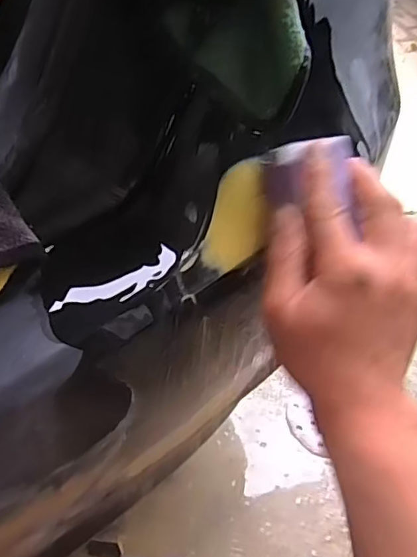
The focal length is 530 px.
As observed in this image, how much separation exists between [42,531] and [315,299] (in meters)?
0.277

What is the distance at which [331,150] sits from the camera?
1.284 feet

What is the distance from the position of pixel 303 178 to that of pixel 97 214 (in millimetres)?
140

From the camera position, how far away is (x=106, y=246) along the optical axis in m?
0.364

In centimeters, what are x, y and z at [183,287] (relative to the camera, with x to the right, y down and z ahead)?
(-1.8, 0.7, 34.2)

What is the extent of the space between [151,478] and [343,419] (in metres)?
0.243

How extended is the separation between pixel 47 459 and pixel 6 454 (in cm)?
3.3

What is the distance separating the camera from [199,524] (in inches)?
33.41

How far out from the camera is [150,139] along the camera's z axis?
358mm

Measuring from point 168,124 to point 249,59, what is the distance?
64mm

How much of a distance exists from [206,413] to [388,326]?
207mm

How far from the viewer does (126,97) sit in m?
0.347

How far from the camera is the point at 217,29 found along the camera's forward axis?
342 millimetres

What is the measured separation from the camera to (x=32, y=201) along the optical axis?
0.321 m

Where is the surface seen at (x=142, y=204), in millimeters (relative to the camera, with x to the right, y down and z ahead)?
(-48, -51, 370)

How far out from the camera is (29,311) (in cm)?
29.4

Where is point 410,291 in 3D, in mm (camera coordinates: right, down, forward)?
(123, 10, 352)

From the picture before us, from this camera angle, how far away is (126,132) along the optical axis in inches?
13.82
